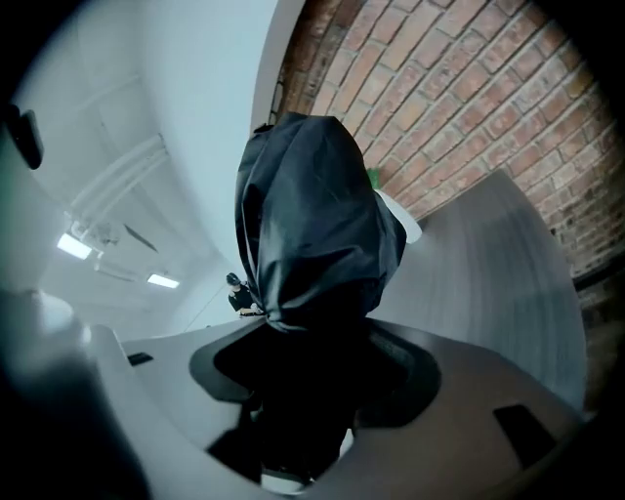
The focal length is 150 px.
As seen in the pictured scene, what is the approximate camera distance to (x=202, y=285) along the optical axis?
365.1cm

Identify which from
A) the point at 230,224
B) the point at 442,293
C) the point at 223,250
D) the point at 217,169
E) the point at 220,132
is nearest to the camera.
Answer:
the point at 442,293

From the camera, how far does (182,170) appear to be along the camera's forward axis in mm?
1118

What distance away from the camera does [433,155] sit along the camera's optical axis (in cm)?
31.2

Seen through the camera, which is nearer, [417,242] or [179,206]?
[417,242]

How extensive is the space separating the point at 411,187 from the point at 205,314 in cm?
503.8

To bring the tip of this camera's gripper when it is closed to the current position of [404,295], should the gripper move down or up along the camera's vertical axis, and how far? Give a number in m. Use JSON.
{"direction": "down", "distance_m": 0.072}

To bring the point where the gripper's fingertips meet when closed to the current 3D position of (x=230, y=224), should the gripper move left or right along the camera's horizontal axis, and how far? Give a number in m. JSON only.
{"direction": "left", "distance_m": 0.797}

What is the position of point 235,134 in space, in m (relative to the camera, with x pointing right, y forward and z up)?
(-0.309, 0.475, 0.451)

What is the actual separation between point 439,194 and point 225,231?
2043mm

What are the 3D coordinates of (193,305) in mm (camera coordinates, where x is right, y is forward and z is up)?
(-3408, 3401, -1737)

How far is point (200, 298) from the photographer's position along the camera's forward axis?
353.0 centimetres

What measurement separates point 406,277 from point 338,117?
52.9cm

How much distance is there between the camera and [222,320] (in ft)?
11.626

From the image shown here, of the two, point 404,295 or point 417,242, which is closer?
point 404,295

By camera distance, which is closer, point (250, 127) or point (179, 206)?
point (250, 127)

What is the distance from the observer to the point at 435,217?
390 mm

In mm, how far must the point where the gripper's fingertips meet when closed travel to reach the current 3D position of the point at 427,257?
382

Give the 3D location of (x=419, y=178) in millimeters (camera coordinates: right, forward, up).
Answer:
(340, 381, 212)

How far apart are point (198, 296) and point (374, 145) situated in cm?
502.0

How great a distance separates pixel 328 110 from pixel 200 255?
15.487 feet

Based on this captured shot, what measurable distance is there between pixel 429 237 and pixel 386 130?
0.341 meters

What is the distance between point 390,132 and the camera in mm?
339

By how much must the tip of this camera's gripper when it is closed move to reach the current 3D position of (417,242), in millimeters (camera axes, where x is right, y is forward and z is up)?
(337, 297, 61)

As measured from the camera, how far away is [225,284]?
12.696 ft

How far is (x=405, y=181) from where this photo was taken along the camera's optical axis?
16.36 inches

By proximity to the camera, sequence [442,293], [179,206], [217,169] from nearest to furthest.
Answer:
[442,293]
[217,169]
[179,206]
